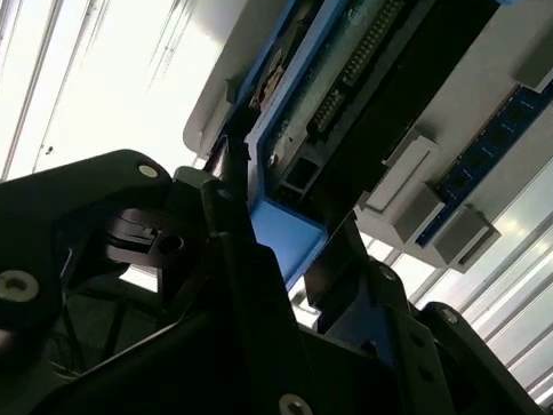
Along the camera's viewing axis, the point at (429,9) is 3.9 inches out.
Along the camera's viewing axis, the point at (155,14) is 9.4 inches out.
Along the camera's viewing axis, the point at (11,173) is 10.8 inches out.
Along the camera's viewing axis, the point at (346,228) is 5.6 inches out.
